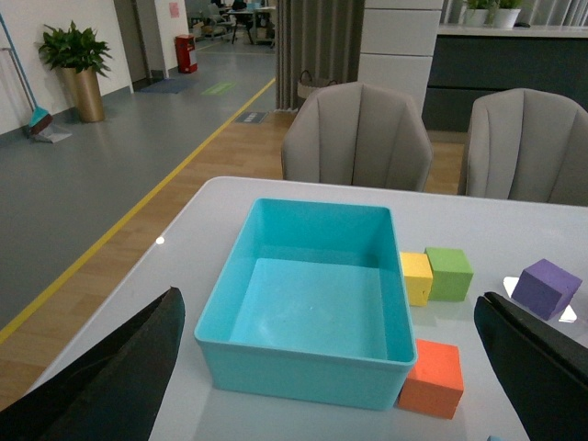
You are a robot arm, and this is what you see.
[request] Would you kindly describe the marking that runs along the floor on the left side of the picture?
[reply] A long, straight yellow line runs along the floor.
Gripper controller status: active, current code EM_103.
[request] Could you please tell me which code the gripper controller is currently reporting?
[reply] The gripper controller is reporting code EM_103.
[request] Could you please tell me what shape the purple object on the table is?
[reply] The purple object is shaped like a cube.
[request] Depth reading at the spot at pixel [231, 290] in metres? Digits only.
[reply] 0.505
[request] Camera-to-turquoise bin near [303, 385] range in metres? Digits only.
[reply] 0.412
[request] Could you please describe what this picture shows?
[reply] An empty turquoise bin sits on a pale table with several coloured blocks beside it, two dark gripper fingers in the foreground, and grey chairs, a potted plant and an office-like room behind.
[request] Of the spot at pixel [366, 299] and the spot at pixel [74, 306], which is a longer way from the camera?
[reply] spot at pixel [74, 306]
